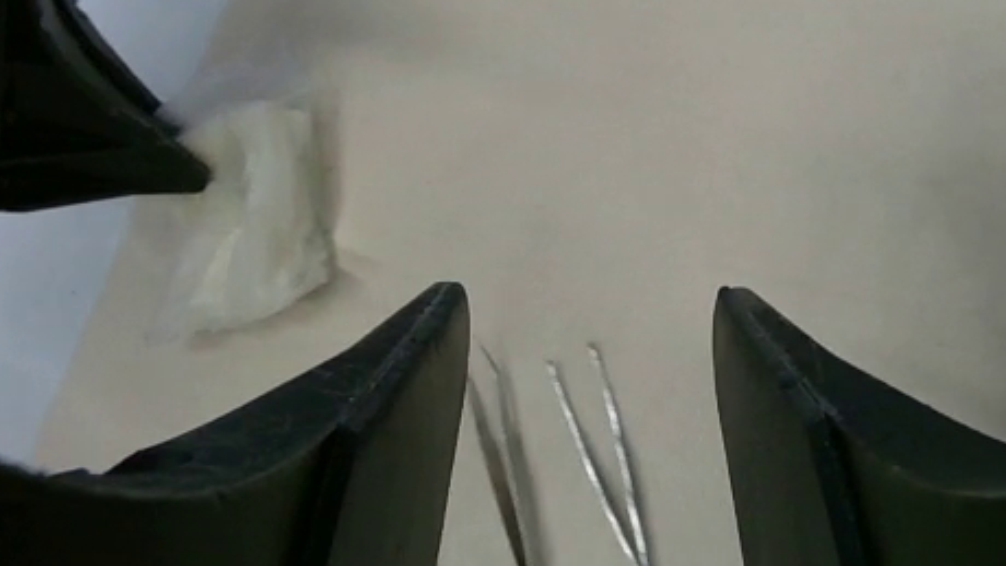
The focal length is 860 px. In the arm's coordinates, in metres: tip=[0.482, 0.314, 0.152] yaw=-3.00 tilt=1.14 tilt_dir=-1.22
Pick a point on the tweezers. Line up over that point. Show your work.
Tweezers: at (630, 534)
Spot straight below the gripper: (765, 332)
Error right in the picture ≈ -0.047 m
Error up in the picture ≈ -0.064 m
Picture right, in the arm's axes = (cos(yaw), sin(yaw)) = (cos(-3.00), sin(-3.00)) = (-0.990, -0.141)
Picture up, in the arm's axes = (-sin(yaw), cos(yaw)) = (0.141, -0.990)
Move = error right * picture right + error up * picture up = -0.047 * (-0.990, -0.141) + (-0.064) * (0.141, -0.990) = (0.038, 0.070) m
Target = tip + move = (0.482, 0.314) + (0.038, 0.070) = (0.520, 0.384) m
Length of the move = sqrt(0.038^2 + 0.070^2) = 0.080 m
Lined up before moving (within 0.02 m)? 0.080 >= 0.02, so no
